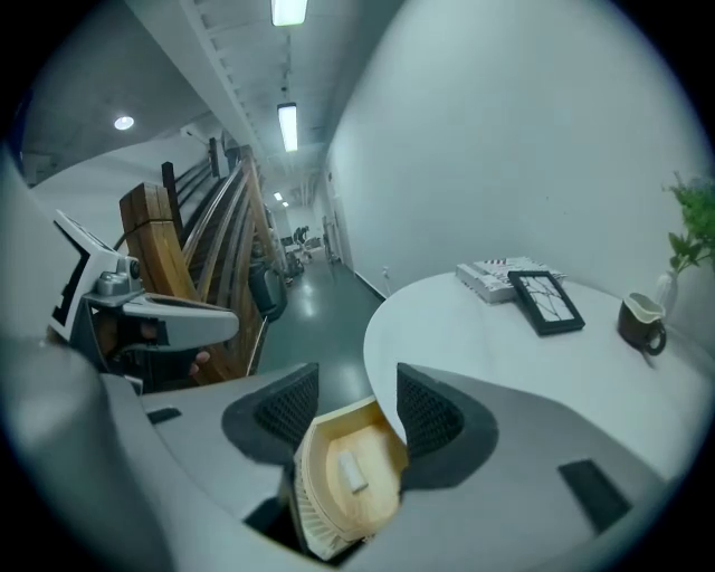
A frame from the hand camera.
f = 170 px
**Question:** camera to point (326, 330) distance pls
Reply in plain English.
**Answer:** By my estimate, point (326, 330) is 1.57 m from the camera.

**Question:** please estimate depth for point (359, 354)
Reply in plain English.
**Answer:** Relative to the camera, point (359, 354) sits at a depth of 1.22 m.

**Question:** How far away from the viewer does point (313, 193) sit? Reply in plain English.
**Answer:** Point (313, 193) has a depth from the camera of 3.73 m.

